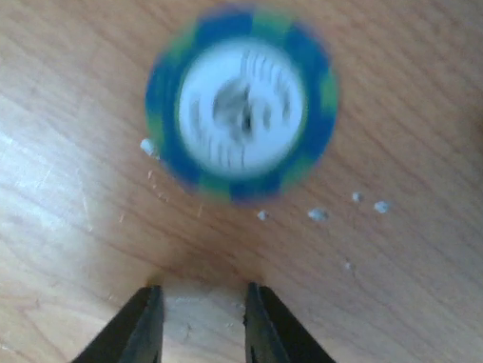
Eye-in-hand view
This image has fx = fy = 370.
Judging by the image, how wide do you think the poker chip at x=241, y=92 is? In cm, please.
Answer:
4.1 cm
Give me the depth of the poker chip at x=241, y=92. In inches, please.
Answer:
3.1 in
